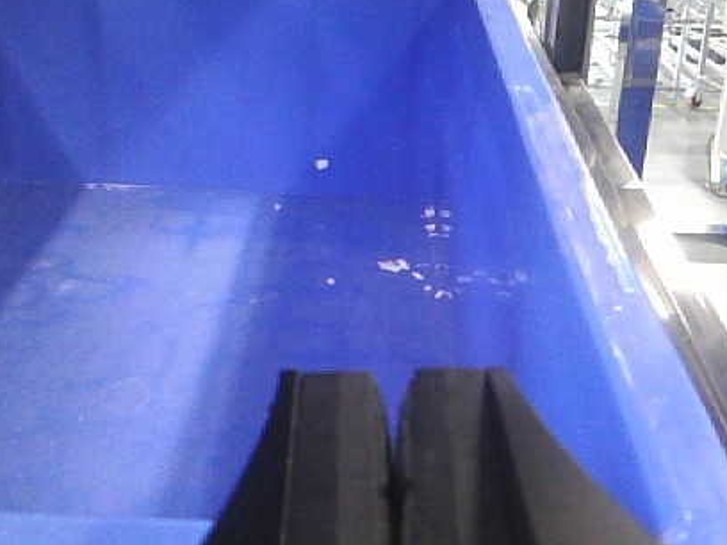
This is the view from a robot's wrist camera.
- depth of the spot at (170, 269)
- 20.3 inches.
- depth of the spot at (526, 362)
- 11.0 inches.
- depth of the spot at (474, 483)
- 3.6 inches.
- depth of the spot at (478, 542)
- 3.3 inches.
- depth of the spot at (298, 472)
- 3.6 inches.
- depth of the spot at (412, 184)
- 23.1 inches.
